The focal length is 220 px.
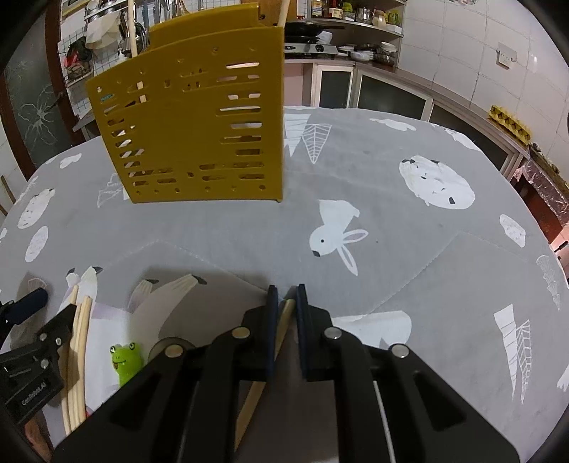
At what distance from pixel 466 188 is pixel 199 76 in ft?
0.966

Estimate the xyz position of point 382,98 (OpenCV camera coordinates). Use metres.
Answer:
(0.570, -0.796, 1.020)

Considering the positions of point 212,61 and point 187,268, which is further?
point 187,268

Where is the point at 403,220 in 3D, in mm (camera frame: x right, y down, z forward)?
(96, -10, 161)

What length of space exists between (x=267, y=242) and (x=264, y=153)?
0.062 m

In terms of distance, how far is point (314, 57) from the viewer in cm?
91.1

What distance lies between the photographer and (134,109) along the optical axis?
0.109 metres

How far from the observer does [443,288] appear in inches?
4.84

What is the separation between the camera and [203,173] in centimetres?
15.6

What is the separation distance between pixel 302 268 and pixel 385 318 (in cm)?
6.1

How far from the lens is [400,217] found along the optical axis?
16.4cm

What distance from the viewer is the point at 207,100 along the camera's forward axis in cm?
11.3

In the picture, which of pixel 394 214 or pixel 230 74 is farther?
pixel 394 214

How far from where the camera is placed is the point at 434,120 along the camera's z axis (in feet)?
2.668

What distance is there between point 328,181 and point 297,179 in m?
0.028

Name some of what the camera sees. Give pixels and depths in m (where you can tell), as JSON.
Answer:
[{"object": "holder", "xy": [199, 118], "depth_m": 0.122}, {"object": "wooden handle", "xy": [281, 327]}]

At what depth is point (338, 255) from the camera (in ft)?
0.466
